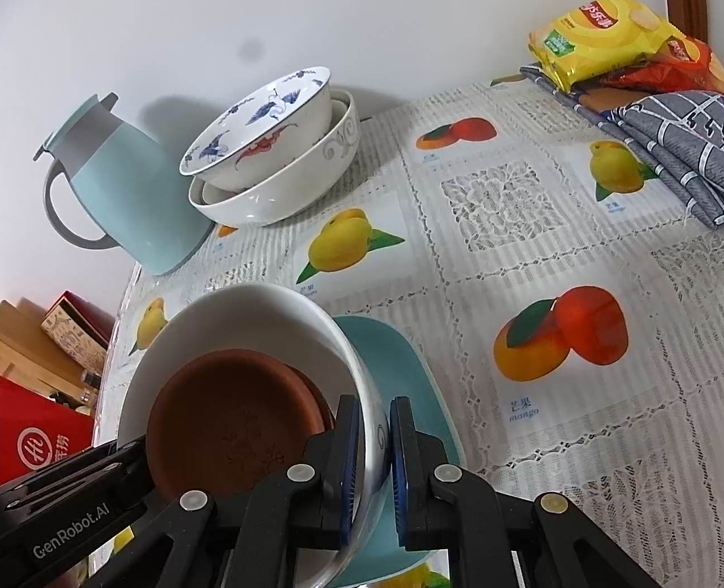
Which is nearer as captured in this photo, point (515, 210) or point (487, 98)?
point (515, 210)

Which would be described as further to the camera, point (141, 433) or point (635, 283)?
point (635, 283)

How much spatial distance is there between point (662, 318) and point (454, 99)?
0.336 metres

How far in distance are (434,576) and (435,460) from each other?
113 mm

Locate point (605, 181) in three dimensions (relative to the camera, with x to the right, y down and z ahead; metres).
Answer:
(0.194, -0.095, 0.218)

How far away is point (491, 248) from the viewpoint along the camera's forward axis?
0.225m

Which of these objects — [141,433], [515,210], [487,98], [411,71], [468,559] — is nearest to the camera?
[468,559]

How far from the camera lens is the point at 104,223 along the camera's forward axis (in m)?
0.318

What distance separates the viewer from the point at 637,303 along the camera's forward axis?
0.531 feet

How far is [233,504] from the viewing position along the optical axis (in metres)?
0.067

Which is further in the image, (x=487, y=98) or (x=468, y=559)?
(x=487, y=98)

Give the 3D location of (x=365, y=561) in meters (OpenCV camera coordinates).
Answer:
(0.001, 0.116, 0.118)

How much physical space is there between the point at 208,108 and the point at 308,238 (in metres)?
0.263

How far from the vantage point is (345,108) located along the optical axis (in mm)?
310

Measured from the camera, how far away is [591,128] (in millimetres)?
259

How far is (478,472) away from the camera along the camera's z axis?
0.154m

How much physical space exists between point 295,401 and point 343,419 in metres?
0.026

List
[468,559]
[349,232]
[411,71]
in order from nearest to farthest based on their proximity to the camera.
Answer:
[468,559]
[349,232]
[411,71]

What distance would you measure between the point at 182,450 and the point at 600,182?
319mm

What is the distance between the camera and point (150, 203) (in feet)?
1.088

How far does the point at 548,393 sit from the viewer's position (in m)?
0.161

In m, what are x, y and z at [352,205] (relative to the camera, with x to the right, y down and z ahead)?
(-0.009, -0.079, 0.302)

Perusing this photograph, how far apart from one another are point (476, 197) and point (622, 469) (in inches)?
8.50
